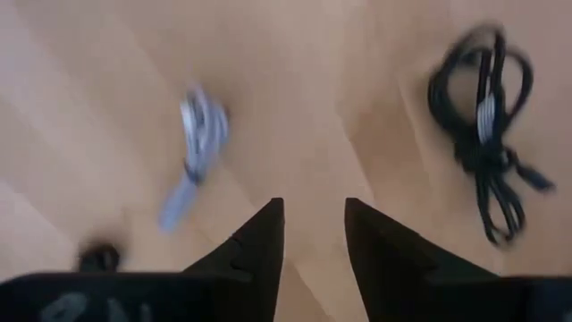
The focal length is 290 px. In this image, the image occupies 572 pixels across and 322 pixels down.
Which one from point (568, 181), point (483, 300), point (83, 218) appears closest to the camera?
point (483, 300)

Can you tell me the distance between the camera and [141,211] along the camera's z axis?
0.23 m

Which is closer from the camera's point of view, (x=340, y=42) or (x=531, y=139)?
(x=340, y=42)

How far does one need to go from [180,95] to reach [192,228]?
0.11 meters

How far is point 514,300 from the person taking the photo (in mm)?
38

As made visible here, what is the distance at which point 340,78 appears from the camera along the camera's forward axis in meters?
0.20

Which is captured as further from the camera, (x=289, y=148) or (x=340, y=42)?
(x=289, y=148)

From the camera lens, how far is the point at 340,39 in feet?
0.63

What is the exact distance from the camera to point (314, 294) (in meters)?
0.30

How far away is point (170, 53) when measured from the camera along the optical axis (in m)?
0.18

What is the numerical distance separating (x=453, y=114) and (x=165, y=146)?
0.22 m

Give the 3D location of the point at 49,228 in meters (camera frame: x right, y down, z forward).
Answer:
(-0.188, 0.053, 0.229)

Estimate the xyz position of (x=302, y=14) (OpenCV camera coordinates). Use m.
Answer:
(0.011, -0.094, 0.183)

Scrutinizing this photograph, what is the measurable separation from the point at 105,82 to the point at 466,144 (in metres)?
0.27

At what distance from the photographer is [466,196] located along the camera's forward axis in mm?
268

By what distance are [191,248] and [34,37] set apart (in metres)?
0.18

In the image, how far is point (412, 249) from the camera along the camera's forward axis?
6.6cm
